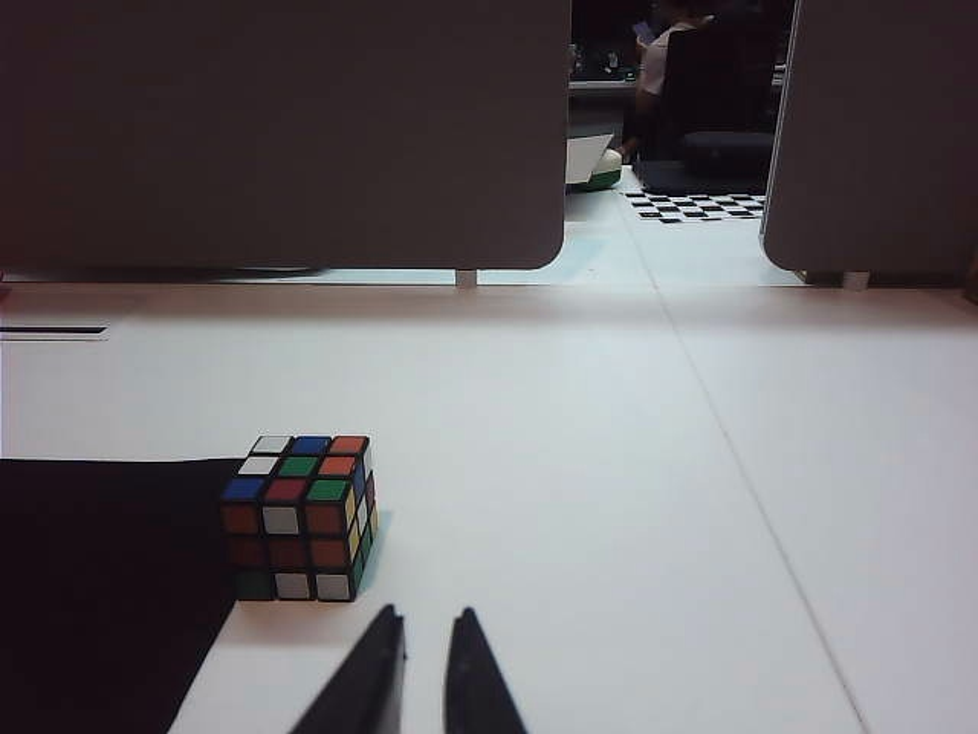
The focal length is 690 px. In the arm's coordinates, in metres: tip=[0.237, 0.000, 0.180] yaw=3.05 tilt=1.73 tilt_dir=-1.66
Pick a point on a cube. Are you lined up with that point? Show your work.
Cube: pixel (300, 520)
Where the gripper would land if lowered vertically: below the picture
Offset right in the picture: about -0.083 m
Offset up in the picture: about 0.183 m
Picture right, in the arm's axes = (cos(yaw), sin(yaw)) = (cos(3.05), sin(3.05)) = (-0.996, 0.091)
Picture up, in the arm's axes = (-sin(yaw), cos(yaw)) = (-0.091, -0.996)
Move = offset right * picture right + offset up * picture up = -0.083 * (-0.996, 0.091) + 0.183 * (-0.091, -0.996) = (0.066, -0.190) m
New position = tip + move = (0.237, 0.000) + (0.066, -0.190) = (0.303, -0.190) m
Length of the move = sqrt(0.066^2 + (-0.190)^2) = 0.201 m
Lined up (within 0.02 m)? 0.201 >= 0.02, so no
